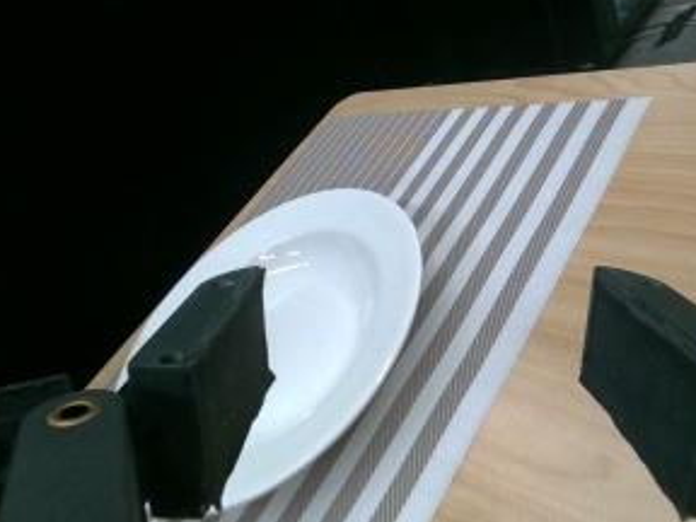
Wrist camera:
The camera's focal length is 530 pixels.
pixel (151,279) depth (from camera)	96.8 centimetres.
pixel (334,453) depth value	25.7 centimetres.
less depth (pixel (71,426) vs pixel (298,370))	Pixel (71,426).
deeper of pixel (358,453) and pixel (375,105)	Pixel (375,105).
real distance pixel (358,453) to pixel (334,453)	1.4 centimetres.
